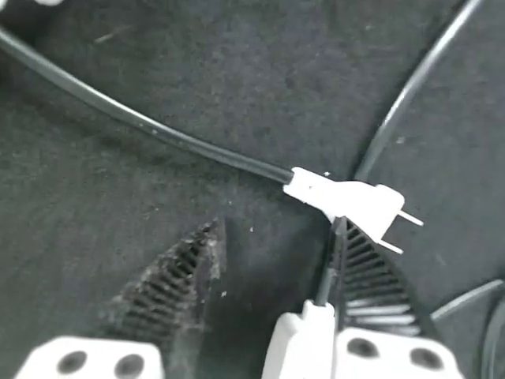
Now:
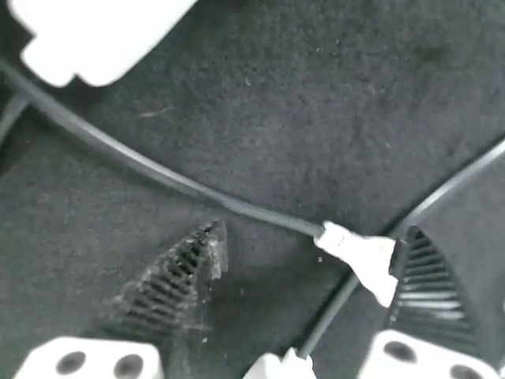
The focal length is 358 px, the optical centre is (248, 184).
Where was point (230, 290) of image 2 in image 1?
[240, 233]
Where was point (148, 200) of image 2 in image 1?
[125, 142]
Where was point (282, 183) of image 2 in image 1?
[268, 97]
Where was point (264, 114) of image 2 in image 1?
[231, 17]
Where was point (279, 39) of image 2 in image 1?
out of view
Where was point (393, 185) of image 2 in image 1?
[390, 77]
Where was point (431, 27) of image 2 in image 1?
out of view
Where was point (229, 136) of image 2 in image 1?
[198, 51]
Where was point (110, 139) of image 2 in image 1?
[67, 76]
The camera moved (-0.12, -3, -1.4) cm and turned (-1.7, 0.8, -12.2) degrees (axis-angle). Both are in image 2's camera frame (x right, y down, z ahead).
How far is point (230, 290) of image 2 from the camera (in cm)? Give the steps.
Match in image 1: (240, 233)
Lens distortion: small
With the camera's turn undone = (240, 233) rotated by (1.7, -0.8, 12.2) degrees = (226, 219)
Disparity in y = 219 - 290 = -71 px
Pixels from centre = 219 - 184 = 35 px
Depth = (focal length * move down - pixels from centre * move ahead) / disparity = (358 * (-3) - 35 * (-1.4)) / (-71) = (-1074 - (-49)) / (-71) = -1025 / (-71) = 14.4 cm
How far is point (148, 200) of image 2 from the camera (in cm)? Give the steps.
Match in image 1: (125, 142)
Lens distortion: small
With the camera's turn undone = (125, 142) rotated by (1.7, -0.8, 12.2) degrees = (132, 105)
Disparity in y = 105 - 200 = -95 px
Pixels from centre = 105 - 184 = -79 px
Depth = (focal length * move down - pixels from centre * move ahead) / disparity = (358 * (-3) - (-79) * (-1.4)) / (-95) = (-1074 - 110.6) / (-95) = -1184.6 / (-95) = 12.5 cm
